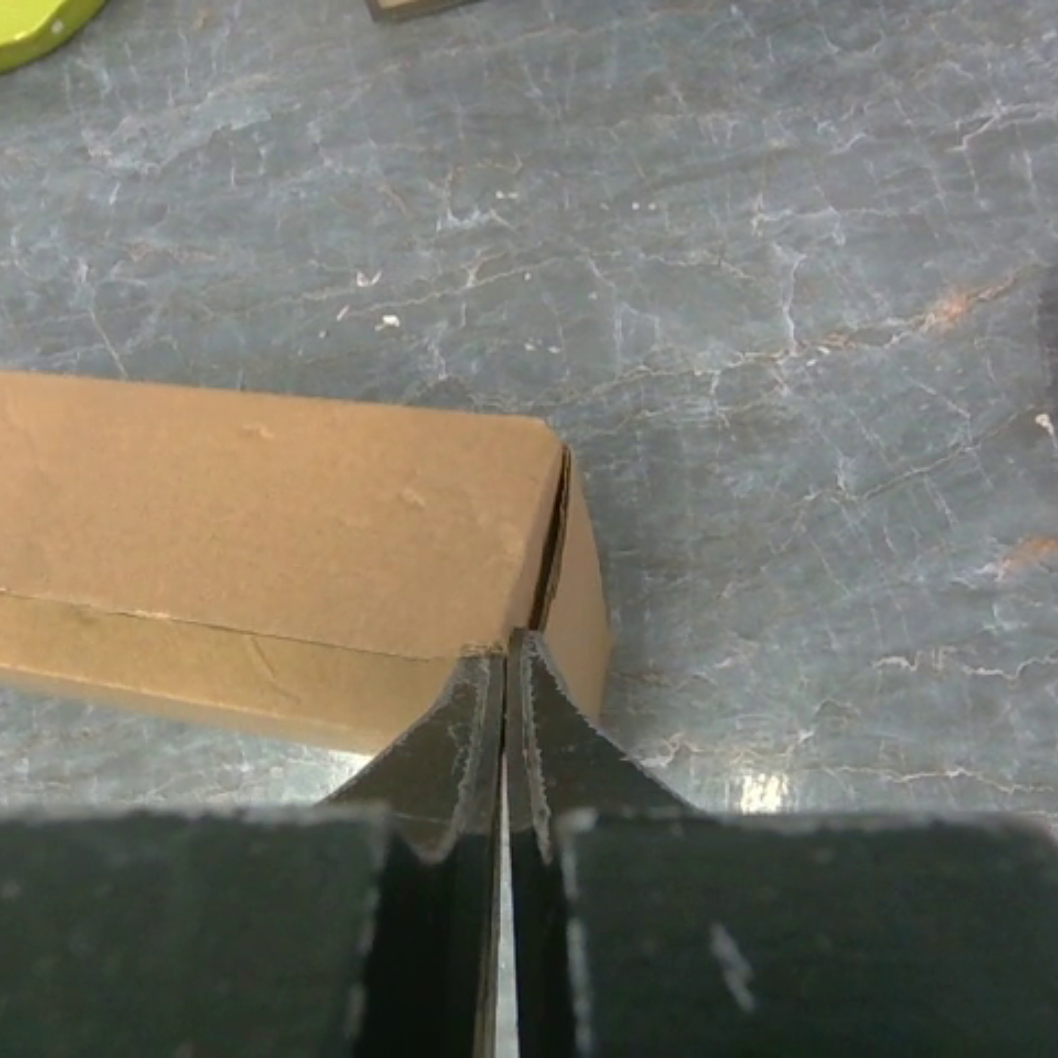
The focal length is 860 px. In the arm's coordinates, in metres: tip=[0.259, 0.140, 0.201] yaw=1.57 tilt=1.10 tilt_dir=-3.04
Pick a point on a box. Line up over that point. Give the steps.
Box: pixel (265, 563)
Spot straight below the gripper: (603, 694)
Gap right in the image ≈ -0.046 m
Gap up in the image ≈ 0.017 m
Image right, in the arm's axes = (cos(yaw), sin(yaw)) = (cos(1.57), sin(1.57)) = (0.001, 1.000)
Image up, in the arm's axes = (-sin(yaw), cos(yaw)) = (-1.000, 0.001)
Move = gap right * image right + gap up * image up = -0.046 * (0.001, 1.000) + 0.017 * (-1.000, 0.001) = (-0.017, -0.046) m
Goal = tip + move = (0.259, 0.140) + (-0.017, -0.046) = (0.242, 0.094) m
Distance to move = sqrt((-0.017)^2 + (-0.046)^2) = 0.049 m
Already lined up (within 0.02 m)? 0.049 >= 0.02, so no
